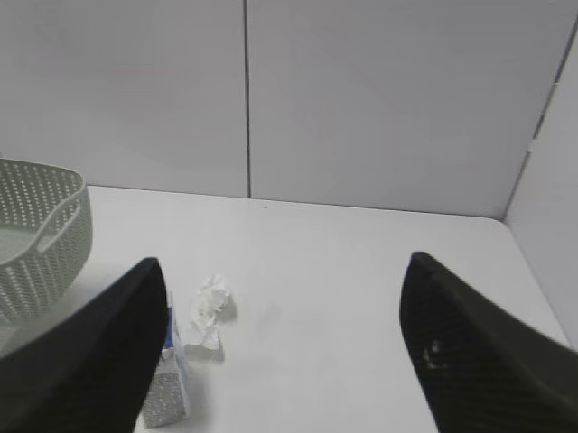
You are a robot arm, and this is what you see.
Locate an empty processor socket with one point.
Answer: This photo doesn't show any empty processor socket.
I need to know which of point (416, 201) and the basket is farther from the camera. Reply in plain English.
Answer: Of the two, point (416, 201) and the basket, the farther is point (416, 201).
